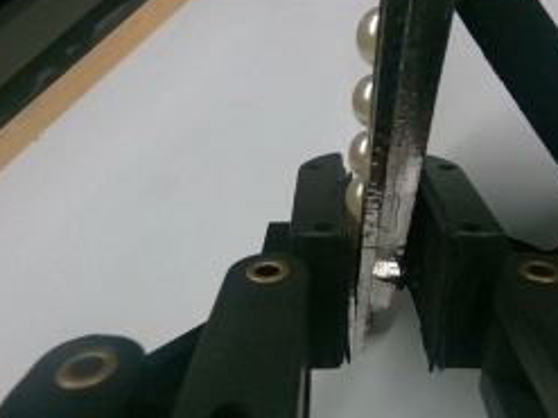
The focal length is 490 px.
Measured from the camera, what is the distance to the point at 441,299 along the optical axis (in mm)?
85

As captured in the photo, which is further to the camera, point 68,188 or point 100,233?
point 68,188

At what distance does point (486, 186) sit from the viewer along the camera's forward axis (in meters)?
0.19

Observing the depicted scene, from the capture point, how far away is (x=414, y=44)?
0.07m

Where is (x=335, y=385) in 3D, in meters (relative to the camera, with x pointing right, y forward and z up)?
(0.019, 0.164, -0.060)

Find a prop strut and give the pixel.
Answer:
(554, 93)

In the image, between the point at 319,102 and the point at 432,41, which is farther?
the point at 319,102

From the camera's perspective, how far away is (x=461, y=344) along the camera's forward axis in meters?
0.09

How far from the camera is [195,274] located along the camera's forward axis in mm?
221

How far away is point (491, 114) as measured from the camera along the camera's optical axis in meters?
0.21

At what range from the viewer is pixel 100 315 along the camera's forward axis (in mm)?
228

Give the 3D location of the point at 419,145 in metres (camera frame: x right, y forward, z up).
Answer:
(0.023, 0.079, 0.010)

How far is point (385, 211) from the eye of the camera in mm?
86

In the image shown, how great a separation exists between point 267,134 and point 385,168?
0.19 meters

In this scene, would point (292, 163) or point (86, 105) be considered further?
point (86, 105)

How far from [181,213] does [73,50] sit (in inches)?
71.81

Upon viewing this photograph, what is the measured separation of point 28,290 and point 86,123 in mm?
133

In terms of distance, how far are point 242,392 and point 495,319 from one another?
1.88 inches
